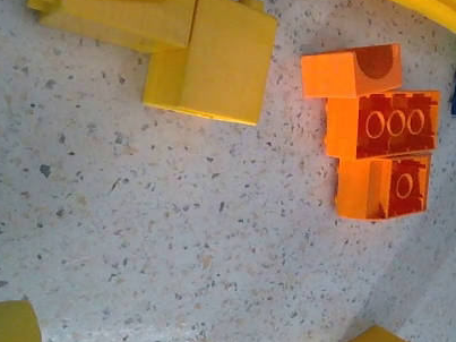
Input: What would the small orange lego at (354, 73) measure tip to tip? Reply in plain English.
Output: around 43mm
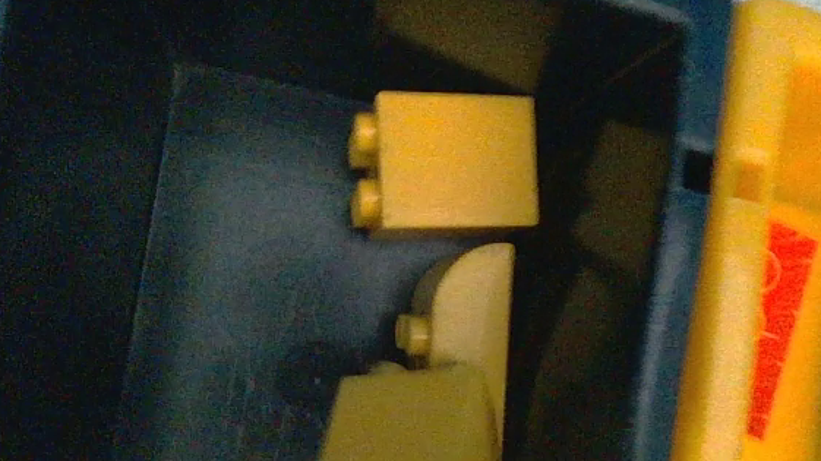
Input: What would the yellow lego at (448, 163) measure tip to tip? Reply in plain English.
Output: around 47mm
